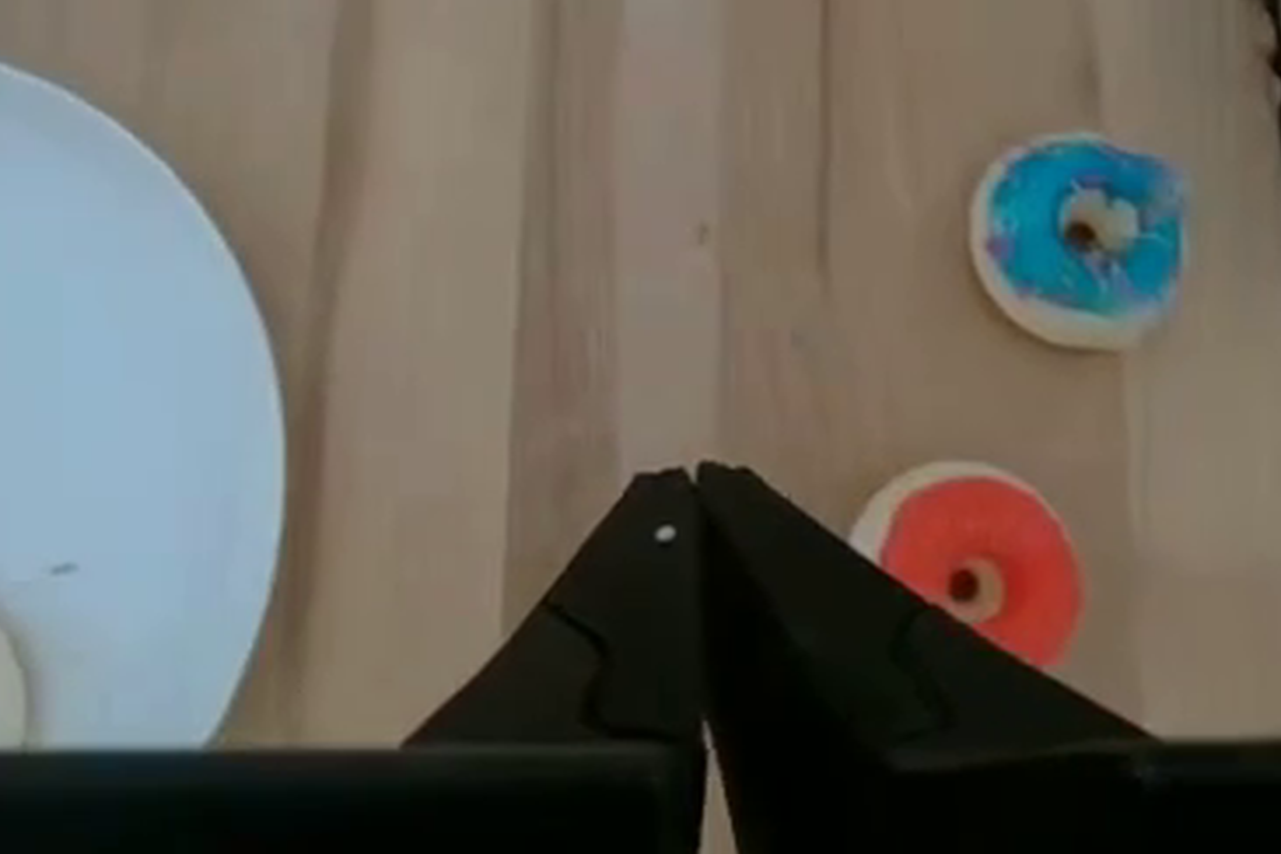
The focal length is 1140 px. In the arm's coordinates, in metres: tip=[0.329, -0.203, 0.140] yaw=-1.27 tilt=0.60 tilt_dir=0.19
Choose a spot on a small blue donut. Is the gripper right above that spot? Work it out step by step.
Small blue donut: at (1083, 236)
Spot straight below the gripper: (574, 545)
Offset right in the image ≈ 0.113 m
Offset up in the image ≈ 0.068 m
Image right, in the arm's axes = (cos(yaw), sin(yaw)) = (cos(-1.27), sin(-1.27)) = (0.296, -0.955)
Image up, in the arm's axes = (-sin(yaw), cos(yaw)) = (0.955, 0.296)
Move = offset right × image right + offset up × image up = 0.113 × (0.296, -0.955) + 0.068 × (0.955, 0.296) = (0.098, -0.088) m
Target = tip + move = (0.329, -0.203) + (0.098, -0.088) = (0.427, -0.291) m
Length of the move = √(0.098² + (-0.088)²) = 0.132 m
Lined up (within 0.02 m)? 0.132 ≥ 0.02, so no
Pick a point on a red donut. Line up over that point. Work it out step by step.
Red donut: at (978, 575)
Spot straight below the gripper: (574, 545)
Offset right in the image ≈ 0.088 m
Offset up in the image ≈ -0.006 m
Image right, in the arm's axes = (cos(yaw), sin(yaw)) = (cos(-1.27), sin(-1.27)) = (0.296, -0.955)
Image up, in the arm's axes = (-sin(yaw), cos(yaw)) = (0.955, 0.296)
Move = offset right × image right + offset up × image up = 0.088 × (0.296, -0.955) + (-0.006) × (0.955, 0.296) = (0.020, -0.086) m
Target = tip + move = (0.329, -0.203) + (0.020, -0.086) = (0.349, -0.289) m
Length of the move = √(0.020² + (-0.086)²) = 0.088 m
Lined up before the move (within 0.02 m)? 0.088 ≥ 0.02, so no
